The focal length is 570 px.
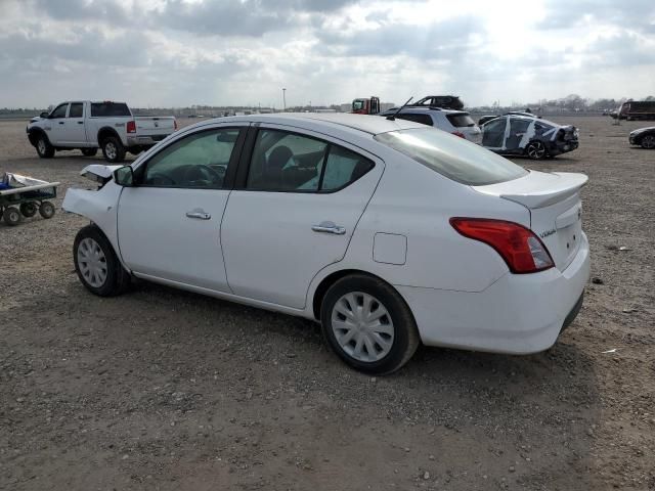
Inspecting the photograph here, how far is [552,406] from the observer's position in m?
3.30

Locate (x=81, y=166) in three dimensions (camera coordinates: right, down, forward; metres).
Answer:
(-7.27, -2.34, 16.78)

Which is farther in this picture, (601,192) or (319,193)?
(601,192)

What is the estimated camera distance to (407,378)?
361 centimetres

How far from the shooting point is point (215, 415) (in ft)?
10.6

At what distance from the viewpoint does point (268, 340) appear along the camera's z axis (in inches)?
165

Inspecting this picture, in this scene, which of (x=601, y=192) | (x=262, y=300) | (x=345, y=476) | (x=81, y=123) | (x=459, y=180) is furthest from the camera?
(x=81, y=123)

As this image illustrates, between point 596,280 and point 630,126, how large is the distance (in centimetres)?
4572

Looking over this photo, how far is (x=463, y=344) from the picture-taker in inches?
128

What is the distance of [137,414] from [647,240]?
651 centimetres

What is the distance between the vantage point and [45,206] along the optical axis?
8867mm

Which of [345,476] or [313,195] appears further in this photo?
[313,195]

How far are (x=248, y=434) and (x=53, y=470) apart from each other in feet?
3.16

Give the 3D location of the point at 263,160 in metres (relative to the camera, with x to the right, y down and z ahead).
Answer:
(-0.45, -0.60, 3.98)

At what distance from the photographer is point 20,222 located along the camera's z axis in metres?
8.60

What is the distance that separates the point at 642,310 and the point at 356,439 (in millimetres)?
3053

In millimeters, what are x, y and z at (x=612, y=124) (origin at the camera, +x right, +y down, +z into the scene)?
(25712, -10940, 51250)

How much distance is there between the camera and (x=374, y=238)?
3.34m

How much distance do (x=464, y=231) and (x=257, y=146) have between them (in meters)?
1.67

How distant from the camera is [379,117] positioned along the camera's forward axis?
176 inches

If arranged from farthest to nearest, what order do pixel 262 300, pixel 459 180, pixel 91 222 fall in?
pixel 91 222 → pixel 262 300 → pixel 459 180

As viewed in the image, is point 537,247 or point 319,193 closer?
point 537,247

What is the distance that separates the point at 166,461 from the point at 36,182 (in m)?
7.23
